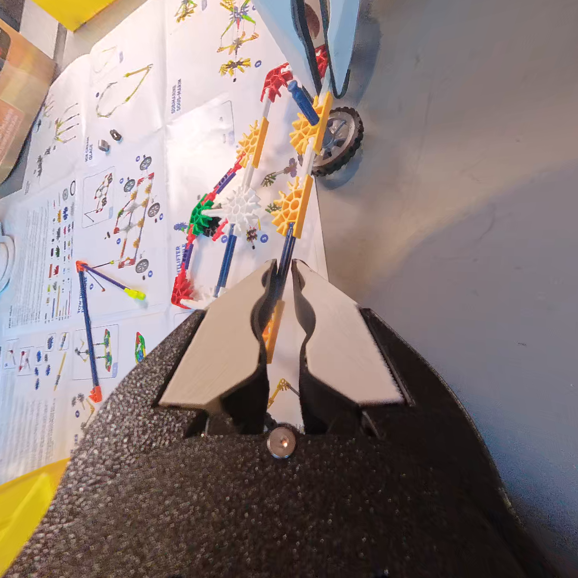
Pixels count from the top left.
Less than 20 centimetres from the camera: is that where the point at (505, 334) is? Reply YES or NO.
YES
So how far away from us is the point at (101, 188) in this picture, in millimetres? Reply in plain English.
In this image, the depth of the point at (101, 188) is roughly 283 millimetres.
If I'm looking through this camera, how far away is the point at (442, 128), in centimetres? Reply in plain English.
From where the picture was taken, the point at (442, 128) is about 14.8 centimetres away.
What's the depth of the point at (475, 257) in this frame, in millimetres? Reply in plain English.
Relative to the camera, the point at (475, 257) sits at a depth of 133 millimetres.
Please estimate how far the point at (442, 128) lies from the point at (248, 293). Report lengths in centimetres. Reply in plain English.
The direct distance between the point at (442, 128) and the point at (248, 293) works out to 15.5 centimetres.
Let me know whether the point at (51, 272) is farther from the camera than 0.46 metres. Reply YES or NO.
NO
